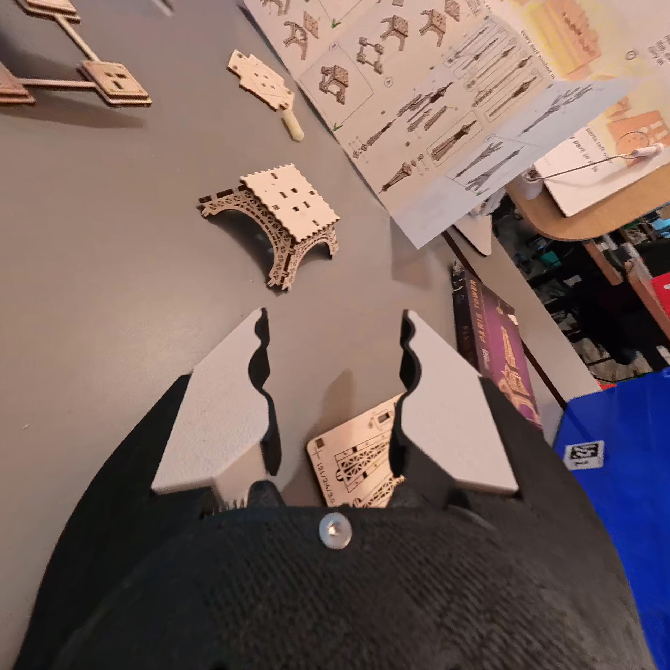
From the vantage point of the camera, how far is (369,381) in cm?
18.7

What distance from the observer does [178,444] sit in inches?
2.68

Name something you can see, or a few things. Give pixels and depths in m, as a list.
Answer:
- grey table [90,290]: 0.119 m
- pale peg [293,128]: 0.243 m
- purple box [496,359]: 0.260 m
- blue bin [623,453]: 0.227 m
- instruction sheet [453,90]: 0.254 m
- small flat wooden plate [259,80]: 0.248 m

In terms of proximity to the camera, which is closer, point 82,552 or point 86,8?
point 82,552

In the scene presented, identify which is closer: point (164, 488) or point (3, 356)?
point (164, 488)

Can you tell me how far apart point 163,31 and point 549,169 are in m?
0.325

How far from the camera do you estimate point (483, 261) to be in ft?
1.283

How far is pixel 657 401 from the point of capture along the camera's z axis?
26.0cm

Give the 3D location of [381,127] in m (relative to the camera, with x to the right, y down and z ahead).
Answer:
(0.046, -0.204, 0.276)

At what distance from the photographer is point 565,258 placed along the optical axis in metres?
1.291

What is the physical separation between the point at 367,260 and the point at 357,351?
8.9 cm

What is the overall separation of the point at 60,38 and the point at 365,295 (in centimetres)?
23.0

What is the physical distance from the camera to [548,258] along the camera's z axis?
252.6 centimetres

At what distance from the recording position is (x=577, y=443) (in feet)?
0.896

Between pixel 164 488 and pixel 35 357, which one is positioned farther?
pixel 35 357

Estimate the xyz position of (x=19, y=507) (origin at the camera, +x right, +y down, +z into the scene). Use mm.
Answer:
(-97, 53, 87)

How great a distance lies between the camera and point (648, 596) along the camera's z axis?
13.6cm

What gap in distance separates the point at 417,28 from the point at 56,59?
283 millimetres
